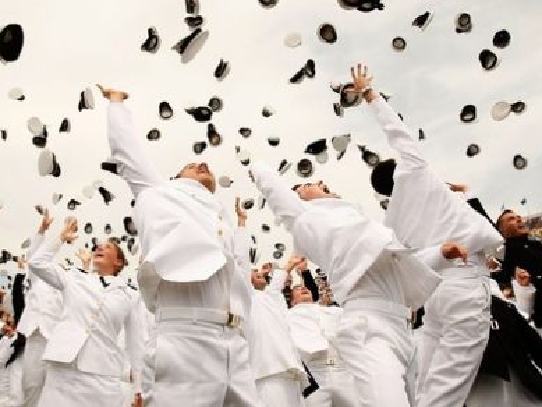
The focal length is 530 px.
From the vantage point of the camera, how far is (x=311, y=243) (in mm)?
4591

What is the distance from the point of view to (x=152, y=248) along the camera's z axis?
3.41 meters

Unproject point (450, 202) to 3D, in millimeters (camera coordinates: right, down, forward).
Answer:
(1689, -8, 5143)

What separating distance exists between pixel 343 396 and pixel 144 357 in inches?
178

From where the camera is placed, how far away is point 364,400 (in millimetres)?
3619

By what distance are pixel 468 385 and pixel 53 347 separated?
3785 mm

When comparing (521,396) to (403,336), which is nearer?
(403,336)

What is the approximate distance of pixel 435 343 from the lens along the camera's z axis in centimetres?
510

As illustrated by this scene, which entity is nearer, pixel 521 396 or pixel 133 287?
pixel 521 396

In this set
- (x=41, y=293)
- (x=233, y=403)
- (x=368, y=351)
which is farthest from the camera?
(x=41, y=293)

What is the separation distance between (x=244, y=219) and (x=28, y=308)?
5.49m

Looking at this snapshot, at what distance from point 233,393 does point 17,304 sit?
320 inches

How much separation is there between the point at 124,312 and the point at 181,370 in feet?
9.51

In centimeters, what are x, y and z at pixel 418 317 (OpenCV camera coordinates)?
(197, 152, 734)

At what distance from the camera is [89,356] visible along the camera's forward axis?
5.19 meters

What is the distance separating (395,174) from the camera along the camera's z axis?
5.19m

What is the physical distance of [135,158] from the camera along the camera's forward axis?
13.0ft

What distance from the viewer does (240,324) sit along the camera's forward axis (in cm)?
350

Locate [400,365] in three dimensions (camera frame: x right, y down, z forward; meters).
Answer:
(0.90, 1.14, 3.84)

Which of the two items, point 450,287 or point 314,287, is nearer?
point 450,287

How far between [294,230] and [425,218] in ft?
4.47

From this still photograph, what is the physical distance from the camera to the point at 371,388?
3.62 m

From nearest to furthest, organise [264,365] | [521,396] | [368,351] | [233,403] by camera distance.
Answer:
[233,403]
[368,351]
[521,396]
[264,365]
